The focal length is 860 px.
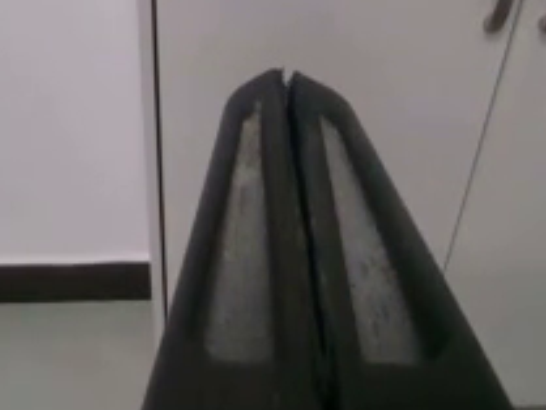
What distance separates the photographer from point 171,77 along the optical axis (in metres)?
0.550

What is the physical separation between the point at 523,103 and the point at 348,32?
0.492ft

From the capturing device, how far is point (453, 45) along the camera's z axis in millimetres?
571

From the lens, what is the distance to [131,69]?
86.2 cm

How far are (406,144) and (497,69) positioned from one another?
0.084 metres

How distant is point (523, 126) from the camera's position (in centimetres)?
63.5

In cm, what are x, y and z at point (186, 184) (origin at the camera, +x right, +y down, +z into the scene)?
(-6.3, -1.6, 61.7)

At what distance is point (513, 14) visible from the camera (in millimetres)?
562

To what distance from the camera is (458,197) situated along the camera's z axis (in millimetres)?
682

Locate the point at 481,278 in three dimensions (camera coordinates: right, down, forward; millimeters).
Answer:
(177, 61, 759)

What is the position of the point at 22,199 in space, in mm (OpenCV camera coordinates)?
(-297, -7, 1000)

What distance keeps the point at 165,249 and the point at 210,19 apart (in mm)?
205

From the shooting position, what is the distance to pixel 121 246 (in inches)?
42.50

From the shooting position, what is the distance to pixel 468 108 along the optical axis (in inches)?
24.22

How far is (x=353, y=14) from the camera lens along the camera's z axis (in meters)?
0.541
